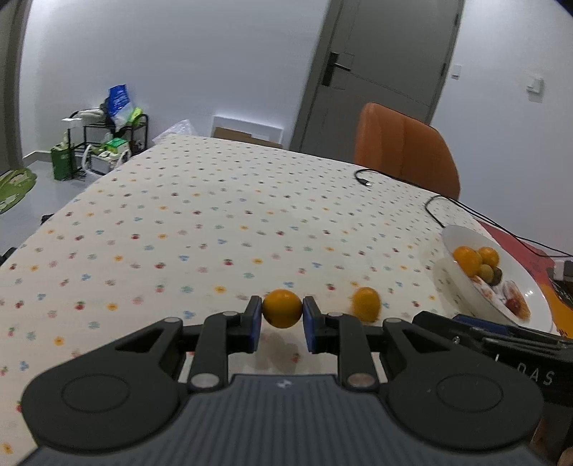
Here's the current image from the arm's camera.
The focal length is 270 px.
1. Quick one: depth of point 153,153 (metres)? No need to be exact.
About 0.36 metres
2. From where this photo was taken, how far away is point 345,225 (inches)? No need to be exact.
About 12 inches
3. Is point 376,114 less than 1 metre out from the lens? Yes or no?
Yes
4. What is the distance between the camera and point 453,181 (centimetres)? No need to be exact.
About 72 centimetres
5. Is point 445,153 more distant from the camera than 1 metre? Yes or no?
No
